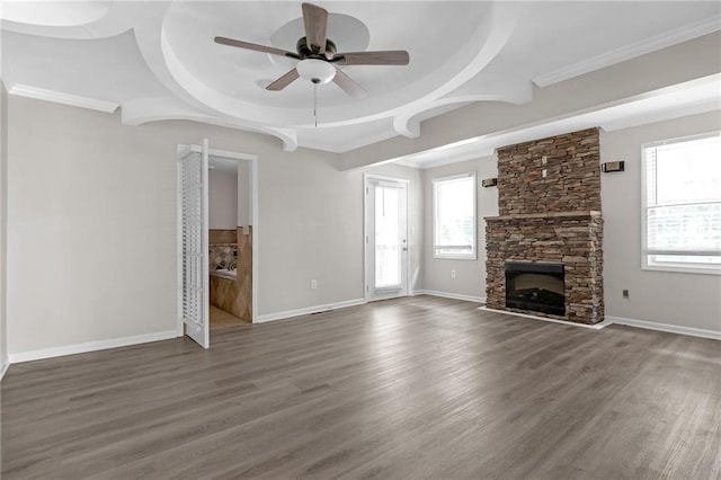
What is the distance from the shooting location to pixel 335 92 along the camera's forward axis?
151 inches

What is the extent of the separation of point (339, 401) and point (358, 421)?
314 mm

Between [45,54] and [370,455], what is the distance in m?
3.73

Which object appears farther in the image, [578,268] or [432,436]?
[578,268]

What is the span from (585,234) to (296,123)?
3.93 metres

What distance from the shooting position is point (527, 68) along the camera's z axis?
10.3ft

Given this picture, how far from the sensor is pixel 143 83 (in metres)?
3.38

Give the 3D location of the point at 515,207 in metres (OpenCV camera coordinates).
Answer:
(2.40, -0.50, 5.59)

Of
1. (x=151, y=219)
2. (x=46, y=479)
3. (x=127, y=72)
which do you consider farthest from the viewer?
(x=151, y=219)

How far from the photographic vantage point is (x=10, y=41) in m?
2.62

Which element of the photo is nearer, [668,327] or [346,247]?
[668,327]

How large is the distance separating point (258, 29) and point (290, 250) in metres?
3.19

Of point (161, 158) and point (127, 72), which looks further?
point (161, 158)

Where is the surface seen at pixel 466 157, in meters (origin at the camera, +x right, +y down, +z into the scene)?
(1.89, -1.47, 6.39)

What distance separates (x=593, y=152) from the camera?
4.82m

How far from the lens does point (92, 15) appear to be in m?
2.17

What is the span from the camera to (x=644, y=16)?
2.46 metres

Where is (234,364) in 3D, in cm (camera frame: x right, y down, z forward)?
(-115, 114, 330)

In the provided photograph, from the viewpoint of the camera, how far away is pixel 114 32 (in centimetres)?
230

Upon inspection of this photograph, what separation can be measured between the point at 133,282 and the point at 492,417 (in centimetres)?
383

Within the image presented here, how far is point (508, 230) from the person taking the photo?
5.58 meters

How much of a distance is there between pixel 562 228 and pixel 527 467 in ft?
12.8

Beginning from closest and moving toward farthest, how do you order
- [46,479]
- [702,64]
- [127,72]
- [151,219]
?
[46,479]
[702,64]
[127,72]
[151,219]
